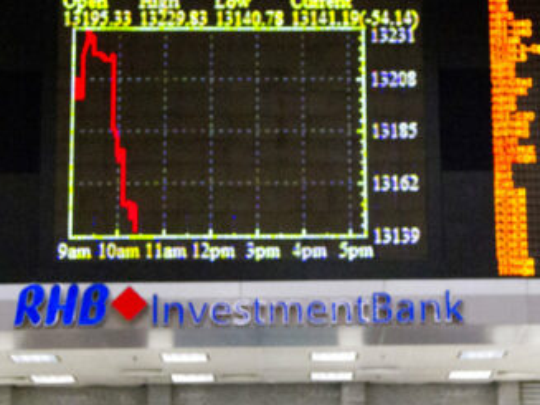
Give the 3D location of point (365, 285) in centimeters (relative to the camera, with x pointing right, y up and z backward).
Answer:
(74, -64, -1094)

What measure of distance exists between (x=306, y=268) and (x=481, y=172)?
1.55 metres

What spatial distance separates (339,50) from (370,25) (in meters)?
0.34

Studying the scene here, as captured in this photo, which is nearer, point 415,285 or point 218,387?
point 415,285

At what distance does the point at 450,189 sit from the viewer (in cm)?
1093

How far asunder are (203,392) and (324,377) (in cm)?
177

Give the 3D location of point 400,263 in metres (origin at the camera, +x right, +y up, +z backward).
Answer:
(1.01, -0.47, -10.90)

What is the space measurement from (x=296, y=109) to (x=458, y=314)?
2.04 metres

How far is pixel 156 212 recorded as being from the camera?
10.9 m

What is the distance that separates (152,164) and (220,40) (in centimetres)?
116

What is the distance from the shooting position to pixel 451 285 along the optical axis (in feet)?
35.7

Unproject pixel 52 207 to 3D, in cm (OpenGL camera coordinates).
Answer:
(-168, -4, -1101)

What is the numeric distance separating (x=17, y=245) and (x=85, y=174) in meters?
0.76

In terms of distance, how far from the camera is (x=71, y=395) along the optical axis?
1826 centimetres

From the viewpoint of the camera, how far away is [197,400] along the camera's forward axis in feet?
59.2

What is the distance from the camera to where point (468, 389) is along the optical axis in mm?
18082

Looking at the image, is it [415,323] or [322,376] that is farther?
[322,376]

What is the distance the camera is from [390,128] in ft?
36.3

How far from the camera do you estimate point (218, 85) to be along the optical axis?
11166 millimetres

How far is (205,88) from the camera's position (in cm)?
1115
